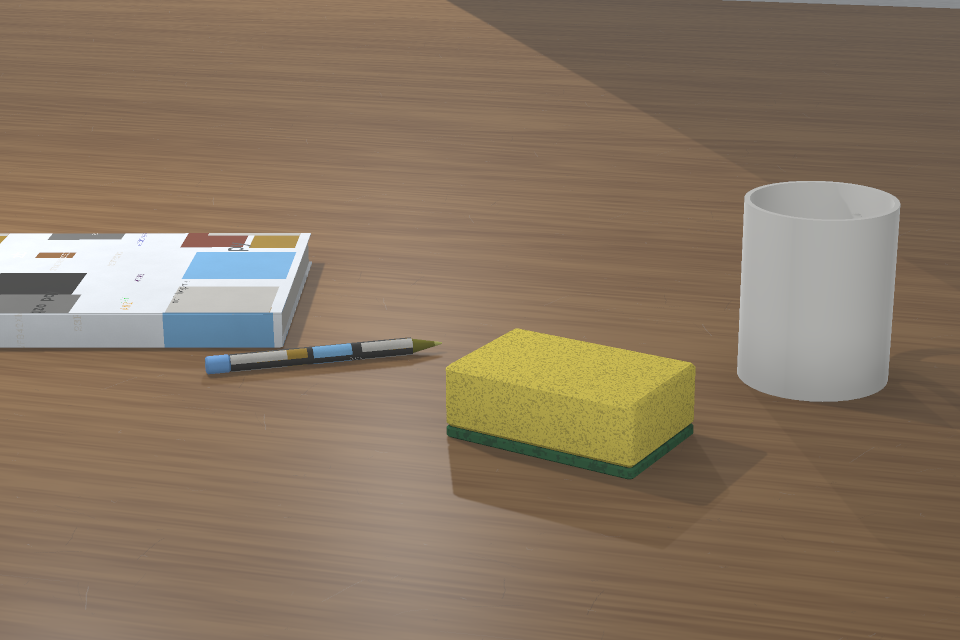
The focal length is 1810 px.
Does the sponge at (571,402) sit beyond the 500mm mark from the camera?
yes
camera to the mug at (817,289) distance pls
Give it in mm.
about 971mm
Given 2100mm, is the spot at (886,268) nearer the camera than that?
yes
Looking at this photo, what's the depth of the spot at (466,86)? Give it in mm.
about 1809mm
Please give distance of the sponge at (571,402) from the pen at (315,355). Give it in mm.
about 206mm
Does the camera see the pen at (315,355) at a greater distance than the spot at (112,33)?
no
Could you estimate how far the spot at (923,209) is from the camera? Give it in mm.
about 1363mm
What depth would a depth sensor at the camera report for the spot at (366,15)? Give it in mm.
about 2221mm
